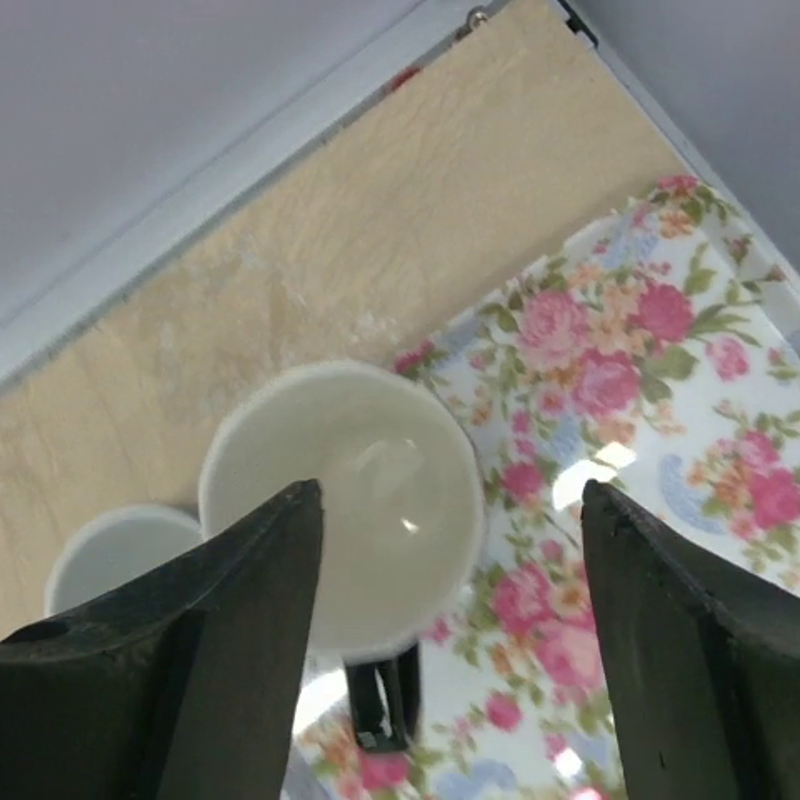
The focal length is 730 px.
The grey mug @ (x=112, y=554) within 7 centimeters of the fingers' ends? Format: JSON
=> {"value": false}
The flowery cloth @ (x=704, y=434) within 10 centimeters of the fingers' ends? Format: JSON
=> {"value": false}
